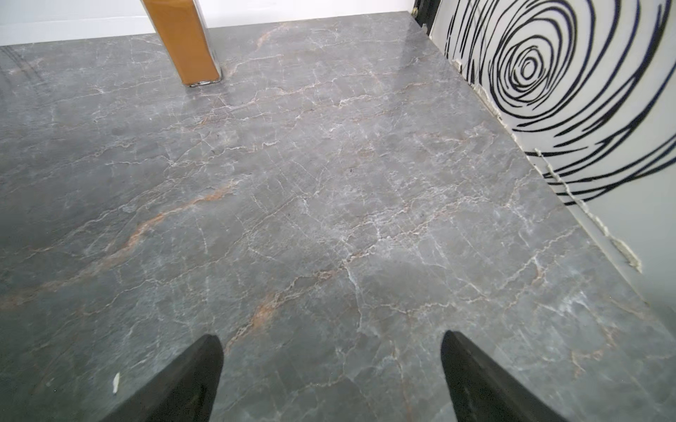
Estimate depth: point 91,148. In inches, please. 8.5in.
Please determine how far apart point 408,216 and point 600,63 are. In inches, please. 8.5in.
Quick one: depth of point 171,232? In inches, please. 7.0in.
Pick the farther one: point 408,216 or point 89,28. Point 89,28.
